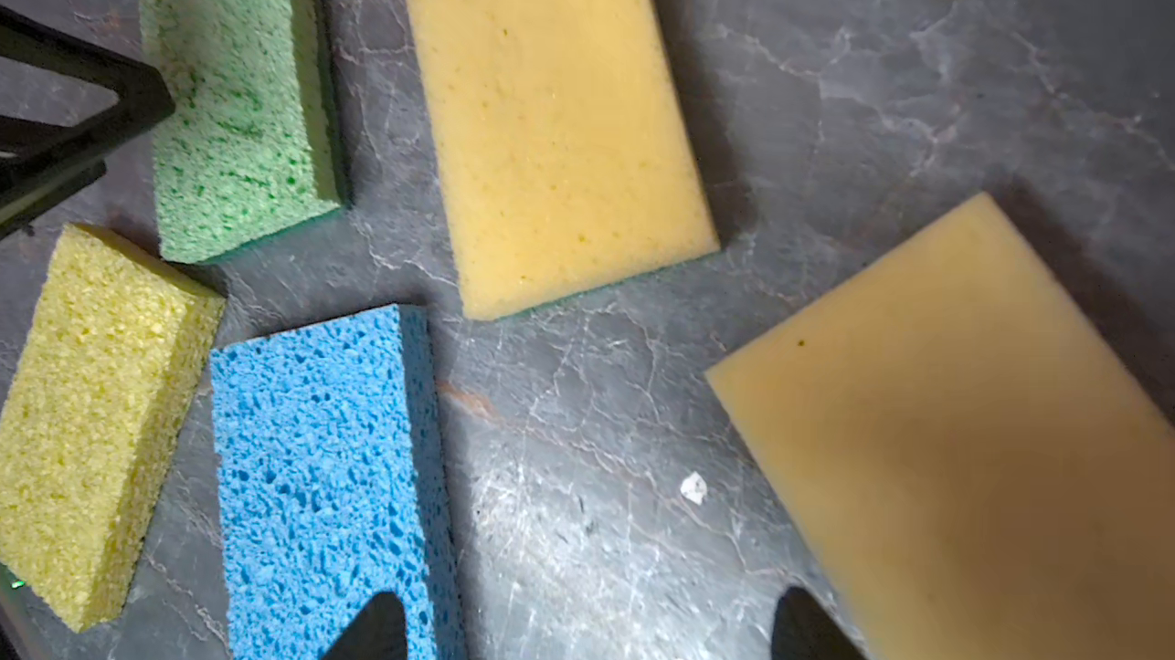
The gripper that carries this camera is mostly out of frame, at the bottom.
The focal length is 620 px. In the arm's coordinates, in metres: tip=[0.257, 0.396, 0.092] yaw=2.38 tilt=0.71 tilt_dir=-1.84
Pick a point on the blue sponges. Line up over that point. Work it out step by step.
Blue sponges: pixel (321, 469)
Going straight down, the gripper lands at: (681, 520)
Error right in the image ≈ -0.107 m
Error up in the image ≈ 0.010 m
Image right, in the arm's axes = (cos(yaw), sin(yaw)) = (cos(2.38), sin(2.38)) = (-0.724, 0.690)
Image up, in the arm's axes = (-sin(yaw), cos(yaw)) = (-0.690, -0.724)
Move = error right × image right + error up × image up = -0.107 × (-0.724, 0.690) + 0.010 × (-0.690, -0.724) = (0.071, -0.081) m
Goal = tip + move = (0.257, 0.396) + (0.071, -0.081) = (0.328, 0.315) m
Distance to move = √(0.071² + (-0.081)²) = 0.108 m
Lined up already (within 0.02 m)? 0.108 ≥ 0.02, so no
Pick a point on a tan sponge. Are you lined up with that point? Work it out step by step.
Tan sponge: pixel (1042, 507)
Going straight down, the gripper lands at: (681, 520)
Error right in the image ≈ 0.077 m
Error up in the image ≈ 0.012 m
Image right, in the arm's axes = (cos(yaw), sin(yaw)) = (cos(2.38), sin(2.38)) = (-0.724, 0.690)
Image up, in the arm's axes = (-sin(yaw), cos(yaw)) = (-0.690, -0.724)
Move = error right × image right + error up × image up = 0.077 × (-0.724, 0.690) + 0.012 × (-0.690, -0.724) = (-0.064, 0.044) m
Goal = tip + move = (0.257, 0.396) + (-0.064, 0.044) = (0.193, 0.440) m
Distance to move = √((-0.064)² + 0.044²) = 0.078 m
Lined up (within 0.02 m)? 0.078 ≥ 0.02, so no
